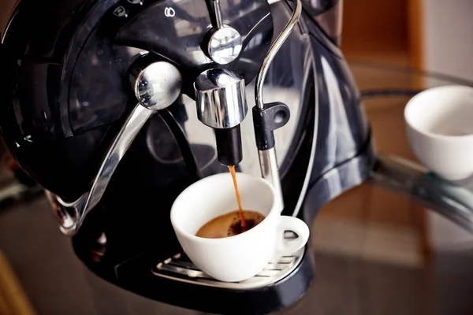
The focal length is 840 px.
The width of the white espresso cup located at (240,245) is 68 millimeters.
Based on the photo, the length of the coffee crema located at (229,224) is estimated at 46 millimeters.
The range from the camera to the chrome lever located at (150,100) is 497 millimeters.
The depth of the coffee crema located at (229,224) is 550 millimeters.
